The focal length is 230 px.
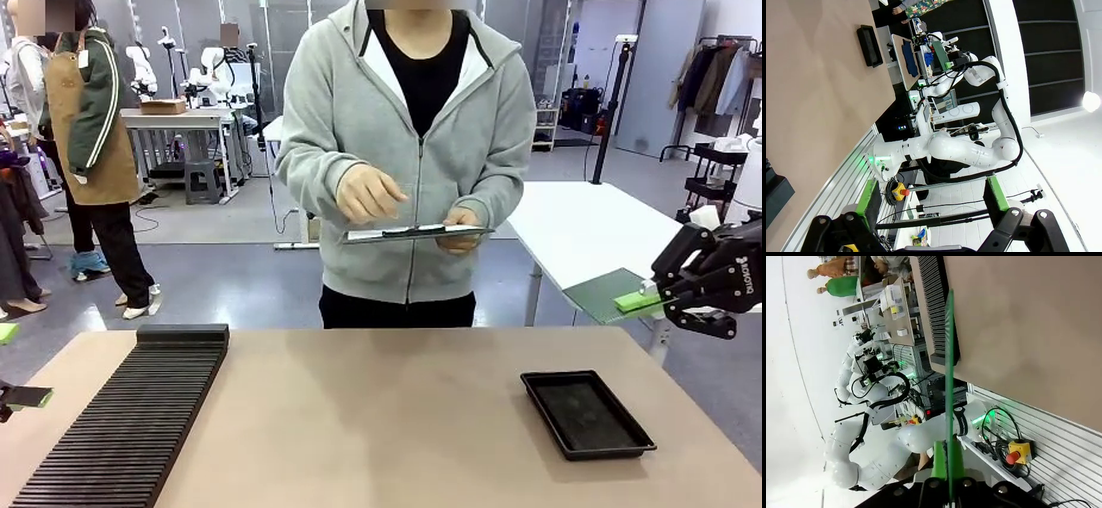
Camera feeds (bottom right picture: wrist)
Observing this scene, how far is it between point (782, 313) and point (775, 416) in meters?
2.438

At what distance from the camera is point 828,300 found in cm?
470.0

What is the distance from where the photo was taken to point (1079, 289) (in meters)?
0.299

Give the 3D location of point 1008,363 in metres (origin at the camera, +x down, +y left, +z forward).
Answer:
(-0.048, -0.189, 0.547)

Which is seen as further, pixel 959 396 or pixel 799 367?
pixel 799 367

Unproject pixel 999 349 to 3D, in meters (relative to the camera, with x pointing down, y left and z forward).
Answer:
(-0.085, -0.170, 0.567)

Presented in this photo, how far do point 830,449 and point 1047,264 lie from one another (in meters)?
0.949

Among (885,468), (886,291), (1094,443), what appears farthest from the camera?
(886,291)

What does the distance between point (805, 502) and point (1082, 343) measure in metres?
4.538

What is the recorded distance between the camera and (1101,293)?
10.26 inches

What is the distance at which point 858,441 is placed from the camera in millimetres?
930

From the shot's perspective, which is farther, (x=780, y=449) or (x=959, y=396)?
(x=780, y=449)

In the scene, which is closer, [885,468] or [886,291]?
[885,468]

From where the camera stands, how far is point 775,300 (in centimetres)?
413.3

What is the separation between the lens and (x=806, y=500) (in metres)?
3.280

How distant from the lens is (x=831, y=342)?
16.088ft

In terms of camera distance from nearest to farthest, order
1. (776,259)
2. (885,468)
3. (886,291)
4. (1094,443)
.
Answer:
(1094,443)
(885,468)
(886,291)
(776,259)

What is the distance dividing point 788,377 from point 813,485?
2.517 meters

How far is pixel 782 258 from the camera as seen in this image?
398.3 centimetres

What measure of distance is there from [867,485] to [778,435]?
17.151ft

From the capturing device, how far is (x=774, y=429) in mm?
4466

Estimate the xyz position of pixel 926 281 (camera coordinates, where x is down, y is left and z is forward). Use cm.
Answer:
(-38.9, 3.2, 81.9)

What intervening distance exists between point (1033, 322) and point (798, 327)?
5.399 meters
